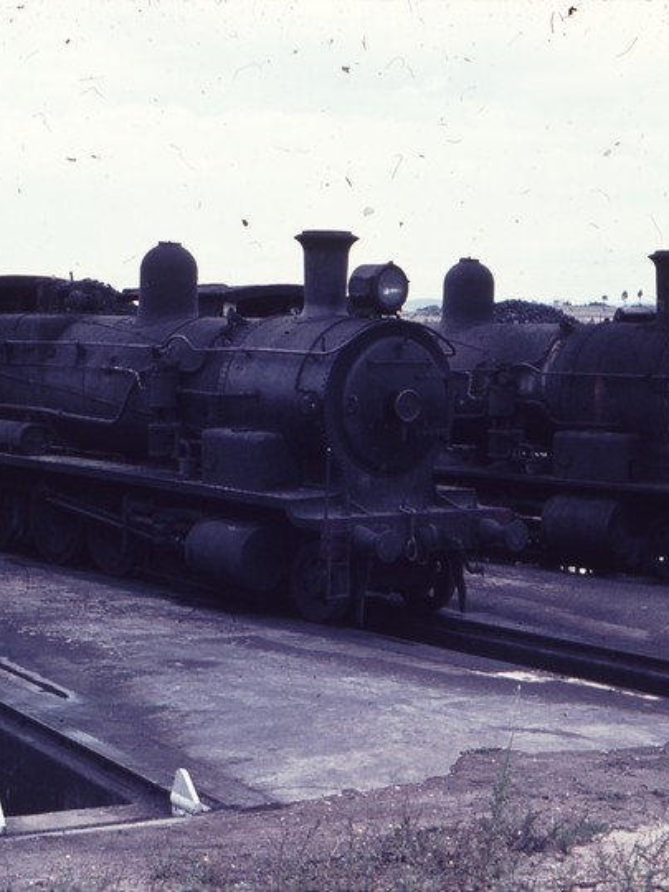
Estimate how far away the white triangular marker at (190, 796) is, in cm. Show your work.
Opposite edges: (185, 768), (185, 817)
Actual size across the view ≈ 23.6 cm
Size in the image = 817 − 768 = 49 px
Focal length ≈ 1400 px
Depth = focal length × actual size / size in the image = 1400 × 23.6 / 49 = 674.3 cm
